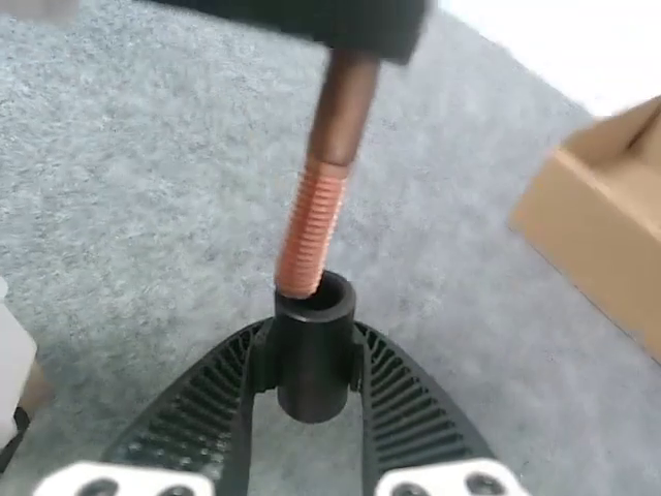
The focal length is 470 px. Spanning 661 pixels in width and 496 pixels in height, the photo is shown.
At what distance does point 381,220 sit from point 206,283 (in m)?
0.125

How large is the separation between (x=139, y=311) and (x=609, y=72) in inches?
18.15

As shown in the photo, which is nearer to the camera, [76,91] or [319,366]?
[319,366]

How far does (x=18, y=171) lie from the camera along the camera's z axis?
0.289 metres

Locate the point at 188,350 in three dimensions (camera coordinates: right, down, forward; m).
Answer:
(-0.071, 0.056, 0.242)

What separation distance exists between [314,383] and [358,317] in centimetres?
15.8

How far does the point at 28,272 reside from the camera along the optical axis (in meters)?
0.251

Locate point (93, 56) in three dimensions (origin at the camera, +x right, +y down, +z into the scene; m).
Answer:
(-0.181, -0.144, 0.366)

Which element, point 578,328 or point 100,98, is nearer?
point 578,328

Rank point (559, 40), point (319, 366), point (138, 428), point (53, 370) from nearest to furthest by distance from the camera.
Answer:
point (138, 428)
point (319, 366)
point (53, 370)
point (559, 40)

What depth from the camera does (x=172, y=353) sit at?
23.9cm

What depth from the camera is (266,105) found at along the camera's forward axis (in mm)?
367

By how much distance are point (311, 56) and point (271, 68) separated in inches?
1.69

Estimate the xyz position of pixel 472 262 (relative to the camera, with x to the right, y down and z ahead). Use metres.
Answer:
(0.097, 0.014, 0.313)

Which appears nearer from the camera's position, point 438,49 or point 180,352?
point 180,352

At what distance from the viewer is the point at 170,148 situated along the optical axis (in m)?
0.322

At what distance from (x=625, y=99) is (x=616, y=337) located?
26.3 centimetres

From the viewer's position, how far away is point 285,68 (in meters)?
0.400

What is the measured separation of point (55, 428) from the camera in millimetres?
210

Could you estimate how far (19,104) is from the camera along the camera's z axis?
322mm

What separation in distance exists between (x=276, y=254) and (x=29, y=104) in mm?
204

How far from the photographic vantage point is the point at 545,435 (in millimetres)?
252

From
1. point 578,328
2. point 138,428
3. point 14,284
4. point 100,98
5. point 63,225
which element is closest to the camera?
point 138,428
